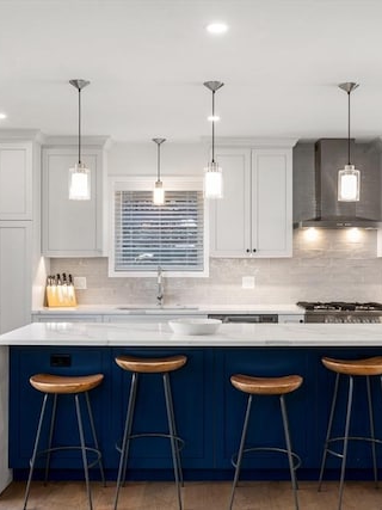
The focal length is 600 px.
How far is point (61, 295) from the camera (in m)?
5.63
